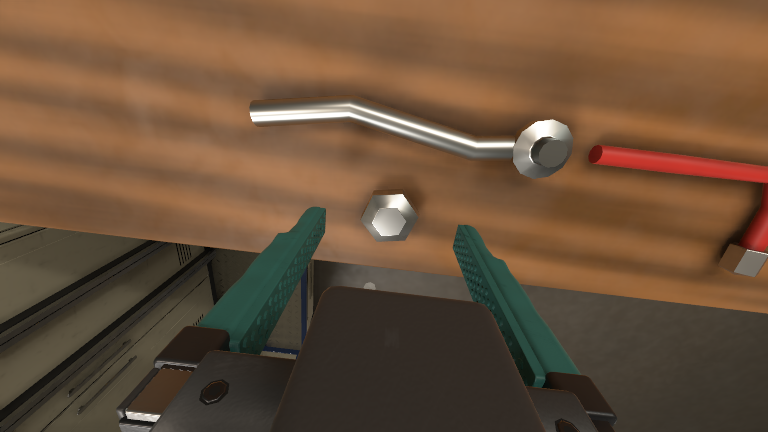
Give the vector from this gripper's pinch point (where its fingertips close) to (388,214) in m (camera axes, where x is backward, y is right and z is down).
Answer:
(-0.016, -0.001, -0.009)

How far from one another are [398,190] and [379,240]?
0.039 m

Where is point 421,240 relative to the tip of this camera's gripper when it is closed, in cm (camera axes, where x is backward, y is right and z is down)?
(-4.3, 2.5, 1.2)

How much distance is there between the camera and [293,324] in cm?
107.9

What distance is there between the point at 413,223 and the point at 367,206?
1.36 inches

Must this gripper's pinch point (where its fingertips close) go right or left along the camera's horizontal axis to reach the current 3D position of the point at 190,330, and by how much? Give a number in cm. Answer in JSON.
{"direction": "left", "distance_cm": 5.5}

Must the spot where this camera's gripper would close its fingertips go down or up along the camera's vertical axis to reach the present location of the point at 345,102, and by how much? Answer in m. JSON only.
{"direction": "up", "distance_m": 0.075}

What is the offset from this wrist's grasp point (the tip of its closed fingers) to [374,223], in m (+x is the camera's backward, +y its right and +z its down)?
(-0.019, -0.011, -0.002)

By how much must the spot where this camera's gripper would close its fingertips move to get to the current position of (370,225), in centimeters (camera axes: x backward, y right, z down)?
(-2.2, -1.4, -0.1)

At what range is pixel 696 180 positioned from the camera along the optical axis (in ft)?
0.607

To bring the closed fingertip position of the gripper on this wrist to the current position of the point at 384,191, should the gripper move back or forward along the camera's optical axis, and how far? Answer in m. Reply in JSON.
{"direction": "forward", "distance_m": 0.024}

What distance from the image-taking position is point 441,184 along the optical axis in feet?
0.635

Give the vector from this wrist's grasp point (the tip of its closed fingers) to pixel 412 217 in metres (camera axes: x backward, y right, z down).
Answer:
(-0.020, 0.016, -0.007)

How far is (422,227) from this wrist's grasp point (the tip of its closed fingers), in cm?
4.7

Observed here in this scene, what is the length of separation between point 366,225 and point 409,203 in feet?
0.113

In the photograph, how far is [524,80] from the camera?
16.6 centimetres

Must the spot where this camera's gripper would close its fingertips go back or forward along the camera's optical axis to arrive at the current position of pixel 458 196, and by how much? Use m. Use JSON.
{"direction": "forward", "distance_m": 0.028}

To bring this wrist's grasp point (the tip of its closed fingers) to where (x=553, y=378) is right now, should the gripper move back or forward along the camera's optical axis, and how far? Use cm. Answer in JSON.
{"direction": "back", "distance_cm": 9.6}

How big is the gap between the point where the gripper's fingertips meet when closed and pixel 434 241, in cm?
5.7

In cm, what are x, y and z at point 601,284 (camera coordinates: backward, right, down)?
(-22.1, 17.7, 5.6)
